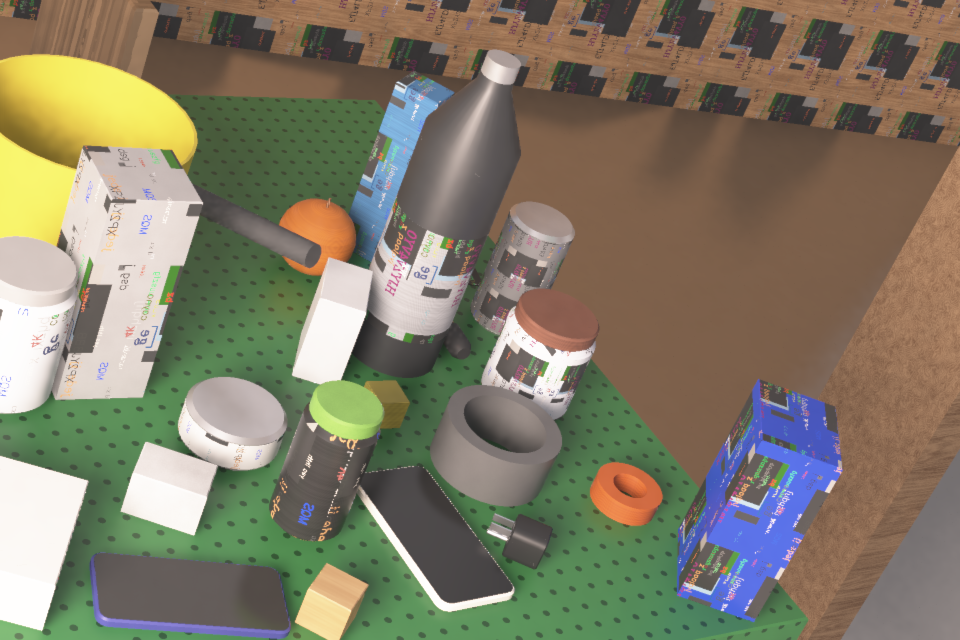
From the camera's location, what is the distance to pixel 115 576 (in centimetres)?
133.9

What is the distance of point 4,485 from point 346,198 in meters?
0.665

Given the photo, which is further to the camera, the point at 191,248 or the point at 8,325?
the point at 191,248

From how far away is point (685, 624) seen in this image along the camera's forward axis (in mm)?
1533

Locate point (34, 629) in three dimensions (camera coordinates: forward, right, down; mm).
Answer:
(1282, -309, 215)

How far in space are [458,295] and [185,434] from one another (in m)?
0.294

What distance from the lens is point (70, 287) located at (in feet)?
4.631

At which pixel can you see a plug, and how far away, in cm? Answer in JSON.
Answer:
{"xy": [522, 539], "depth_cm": 150.5}

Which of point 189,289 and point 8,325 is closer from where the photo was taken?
point 8,325

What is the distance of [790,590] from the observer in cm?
289.1

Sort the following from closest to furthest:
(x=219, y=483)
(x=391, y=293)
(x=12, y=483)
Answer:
(x=12, y=483) → (x=219, y=483) → (x=391, y=293)

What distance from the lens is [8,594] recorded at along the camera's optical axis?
126.5 cm

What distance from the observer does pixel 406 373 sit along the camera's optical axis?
1679 millimetres

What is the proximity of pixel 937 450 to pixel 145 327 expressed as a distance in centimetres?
153.3

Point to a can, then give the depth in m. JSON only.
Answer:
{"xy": [521, 261], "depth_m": 1.744}

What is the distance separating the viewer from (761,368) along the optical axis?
12.167 ft

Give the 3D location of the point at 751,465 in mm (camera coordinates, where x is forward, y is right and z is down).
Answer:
(1483, 218, 117)

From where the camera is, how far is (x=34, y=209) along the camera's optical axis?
5.181 feet

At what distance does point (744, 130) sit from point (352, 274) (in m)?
3.142
